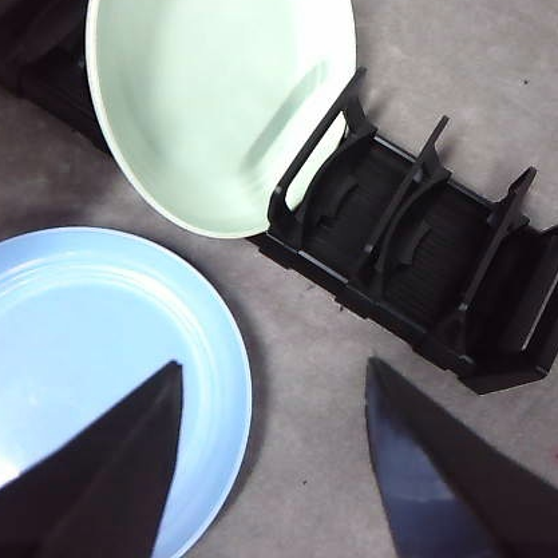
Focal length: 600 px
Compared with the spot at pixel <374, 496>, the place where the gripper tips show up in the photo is higher.
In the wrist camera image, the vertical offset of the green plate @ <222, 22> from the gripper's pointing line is 2.4 inches up.
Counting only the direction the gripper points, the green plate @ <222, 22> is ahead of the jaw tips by 10.4 inches.
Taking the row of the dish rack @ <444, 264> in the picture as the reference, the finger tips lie below it.
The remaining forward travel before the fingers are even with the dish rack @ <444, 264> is 10.3 inches.
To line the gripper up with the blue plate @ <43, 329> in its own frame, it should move 5.3 inches left and 4.2 inches down.
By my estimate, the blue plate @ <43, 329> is 13.9 inches from the camera.
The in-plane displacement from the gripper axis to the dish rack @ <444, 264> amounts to 4.5 inches right and 3.6 inches down.
